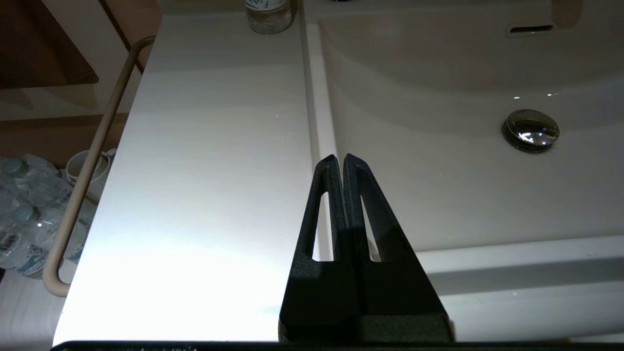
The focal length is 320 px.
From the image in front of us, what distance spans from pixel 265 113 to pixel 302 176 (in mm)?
104

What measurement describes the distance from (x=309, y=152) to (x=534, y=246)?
8.64 inches

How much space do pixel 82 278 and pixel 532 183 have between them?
1.595 feet

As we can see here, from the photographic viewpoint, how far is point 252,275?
0.269m

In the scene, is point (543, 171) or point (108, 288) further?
point (543, 171)

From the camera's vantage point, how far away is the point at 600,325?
246 millimetres

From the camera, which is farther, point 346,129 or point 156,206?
point 346,129

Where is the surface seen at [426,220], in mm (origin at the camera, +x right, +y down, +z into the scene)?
(127, 45, 350)

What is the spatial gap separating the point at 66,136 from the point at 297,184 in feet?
2.323

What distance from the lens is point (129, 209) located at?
307mm

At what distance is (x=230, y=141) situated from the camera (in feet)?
1.174

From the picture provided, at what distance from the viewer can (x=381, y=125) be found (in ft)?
1.376

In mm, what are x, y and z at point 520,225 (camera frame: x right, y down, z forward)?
(233, 52, 349)

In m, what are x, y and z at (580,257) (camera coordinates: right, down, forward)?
(0.200, 0.058, 0.232)

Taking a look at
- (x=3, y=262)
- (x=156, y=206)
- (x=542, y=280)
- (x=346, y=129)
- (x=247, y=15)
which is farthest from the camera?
(x=3, y=262)

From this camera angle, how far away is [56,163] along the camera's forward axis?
831 mm

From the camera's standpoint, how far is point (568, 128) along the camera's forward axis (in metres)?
0.419

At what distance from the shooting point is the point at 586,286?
0.261 metres

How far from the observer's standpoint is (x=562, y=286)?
0.858ft

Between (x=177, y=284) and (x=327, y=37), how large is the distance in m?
0.341

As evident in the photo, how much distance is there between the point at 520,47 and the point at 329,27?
0.272 meters

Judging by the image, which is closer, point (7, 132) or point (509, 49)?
point (509, 49)

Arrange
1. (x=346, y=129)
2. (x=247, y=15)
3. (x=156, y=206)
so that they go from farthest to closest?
1. (x=247, y=15)
2. (x=346, y=129)
3. (x=156, y=206)
